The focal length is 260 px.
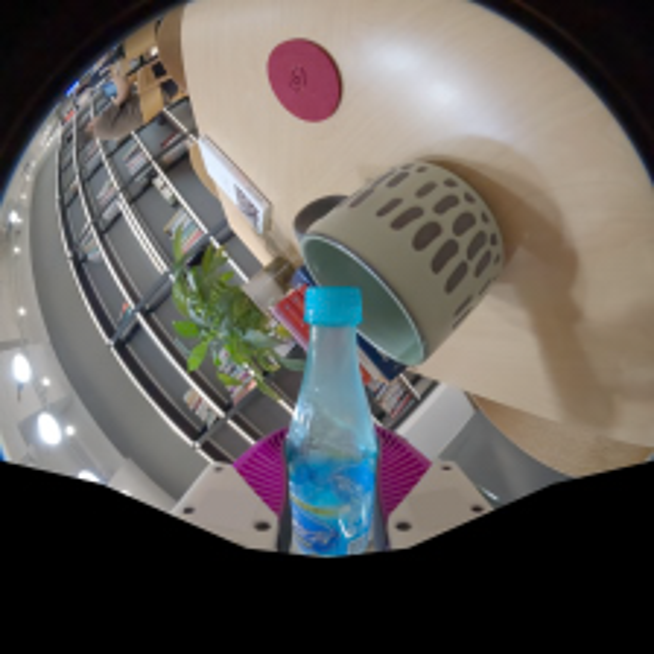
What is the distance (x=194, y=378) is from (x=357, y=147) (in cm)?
197.3

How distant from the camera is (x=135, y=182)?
1613 mm

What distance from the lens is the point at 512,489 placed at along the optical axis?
1.19m

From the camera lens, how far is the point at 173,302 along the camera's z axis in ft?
6.12

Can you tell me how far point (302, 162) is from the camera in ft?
0.76

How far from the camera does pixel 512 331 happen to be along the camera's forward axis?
16.7cm

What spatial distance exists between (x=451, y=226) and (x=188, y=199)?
8.044 ft

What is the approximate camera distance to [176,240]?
578mm

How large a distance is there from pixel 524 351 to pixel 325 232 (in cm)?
18.8

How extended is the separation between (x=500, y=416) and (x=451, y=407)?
2.05m

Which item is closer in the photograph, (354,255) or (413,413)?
(354,255)

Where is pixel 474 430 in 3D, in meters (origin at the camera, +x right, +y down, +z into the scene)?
(1.406, 1.004, 2.005)

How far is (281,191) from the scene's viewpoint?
0.33 meters

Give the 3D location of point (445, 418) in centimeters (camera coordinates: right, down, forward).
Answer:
(109.5, 86.7, 209.8)

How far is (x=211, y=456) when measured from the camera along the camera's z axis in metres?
1.75

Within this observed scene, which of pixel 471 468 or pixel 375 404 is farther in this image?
pixel 375 404

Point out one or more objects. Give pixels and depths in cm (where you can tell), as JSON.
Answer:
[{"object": "dark red round coaster", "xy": [305, 80]}, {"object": "clear plastic water bottle", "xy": [328, 439]}, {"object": "green potted plant", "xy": [223, 310], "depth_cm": 50.4}, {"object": "grey-beige cup", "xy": [410, 240], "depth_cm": 9.7}, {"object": "light wooden round table", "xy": [439, 103]}]
